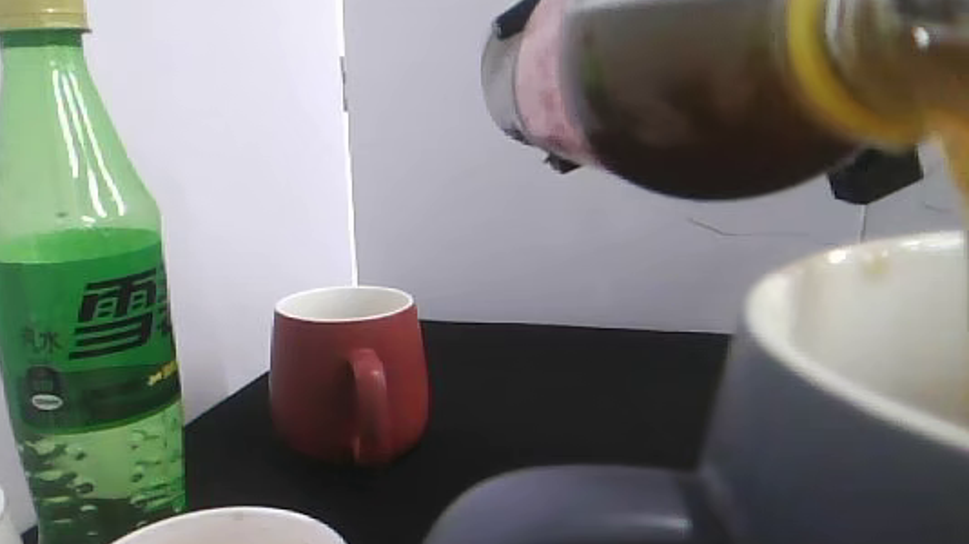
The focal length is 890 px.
Input: Which direction would be a mistaken instruction for sliding from the bottle at 68,229 over to the reddish-brown mug at 349,374 in this image, left or right?
a: right
b: left
Output: b
Input: Would a leftward swipe starting at the reddish-brown mug at 349,374, as seen by the camera, head toward the bottle at 68,229?
a: no
b: yes
Output: b
Input: Under the rule 'ignore the reddish-brown mug at 349,374 unless it is the farther of it and the bottle at 68,229 from the lens', is the reddish-brown mug at 349,374 ignored?
a: yes
b: no
Output: b
Input: To make the bottle at 68,229 as far from the camera as the reddish-brown mug at 349,374, which way would the bottle at 68,229 need to move, away from the camera or toward the camera?
a: toward the camera
b: away from the camera
Output: b
